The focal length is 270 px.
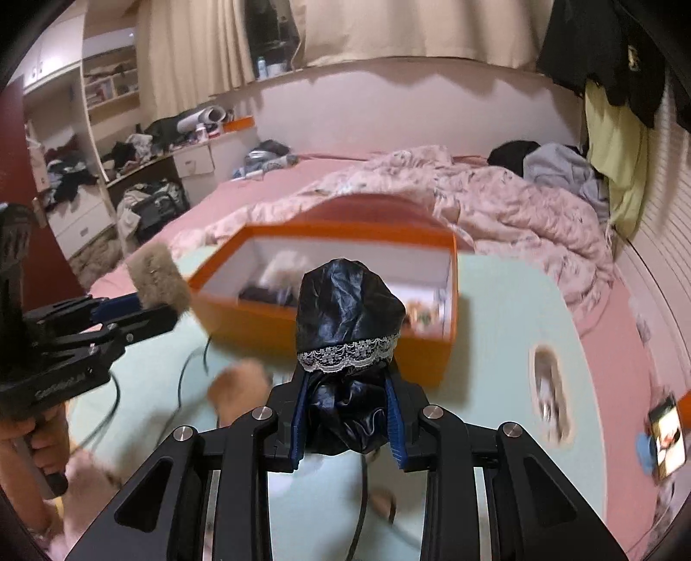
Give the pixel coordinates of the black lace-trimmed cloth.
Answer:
(351, 319)

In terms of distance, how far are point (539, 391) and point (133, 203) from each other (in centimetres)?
204.8

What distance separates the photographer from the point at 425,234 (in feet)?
0.792

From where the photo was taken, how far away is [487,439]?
0.064 meters

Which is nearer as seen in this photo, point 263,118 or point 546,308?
point 546,308

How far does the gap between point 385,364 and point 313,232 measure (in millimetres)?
210

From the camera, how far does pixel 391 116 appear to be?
1115 mm

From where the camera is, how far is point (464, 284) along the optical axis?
0.910ft

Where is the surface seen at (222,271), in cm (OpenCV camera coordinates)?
(-13.7, -2.6, 27.6)

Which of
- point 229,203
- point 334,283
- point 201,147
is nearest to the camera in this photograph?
point 334,283

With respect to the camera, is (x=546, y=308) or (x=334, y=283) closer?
(x=334, y=283)

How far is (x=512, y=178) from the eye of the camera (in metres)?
0.835

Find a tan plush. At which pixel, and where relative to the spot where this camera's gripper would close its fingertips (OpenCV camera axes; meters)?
(237, 386), offset (-0.081, 0.033, 0.051)

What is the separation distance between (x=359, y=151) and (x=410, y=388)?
1.472 meters

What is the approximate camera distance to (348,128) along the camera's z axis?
1.243 metres

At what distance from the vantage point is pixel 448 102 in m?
0.946

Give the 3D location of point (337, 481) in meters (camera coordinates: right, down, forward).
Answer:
(-0.005, 0.127, 0.148)

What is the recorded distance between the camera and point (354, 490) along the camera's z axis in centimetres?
14.2

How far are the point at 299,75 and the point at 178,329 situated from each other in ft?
4.902

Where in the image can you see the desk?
[510,327]
